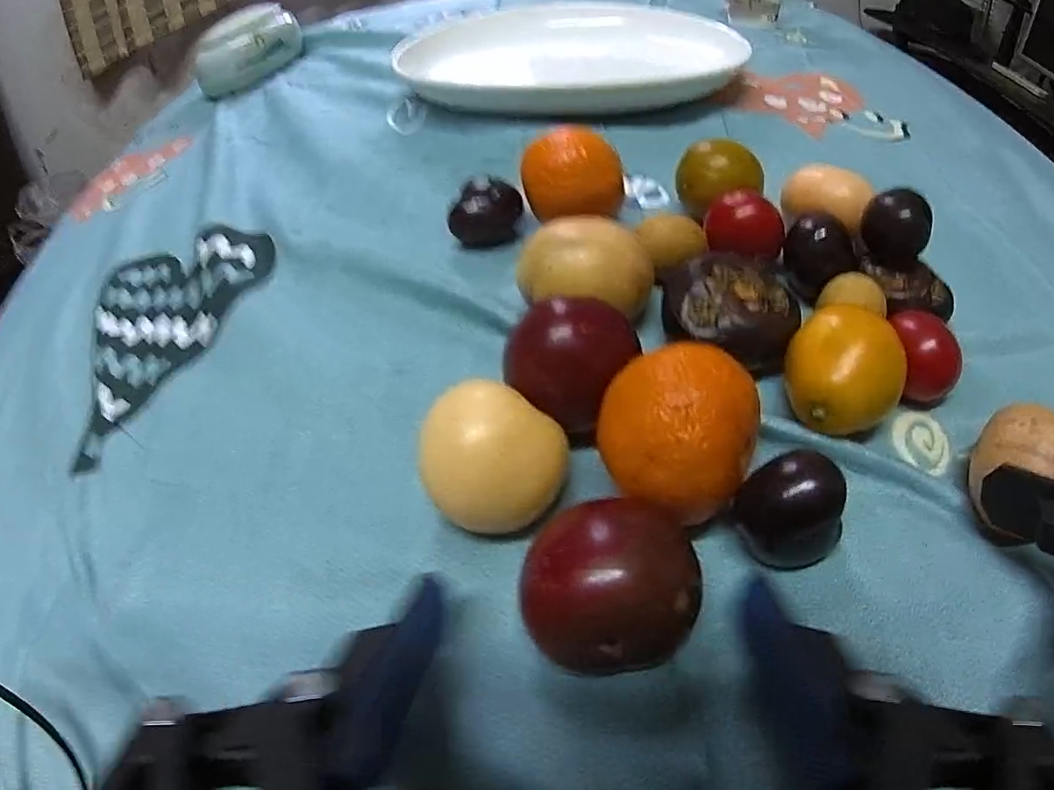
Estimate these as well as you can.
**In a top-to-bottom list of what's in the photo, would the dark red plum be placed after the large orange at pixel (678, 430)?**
Yes

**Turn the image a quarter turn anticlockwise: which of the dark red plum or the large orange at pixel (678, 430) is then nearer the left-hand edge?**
The large orange

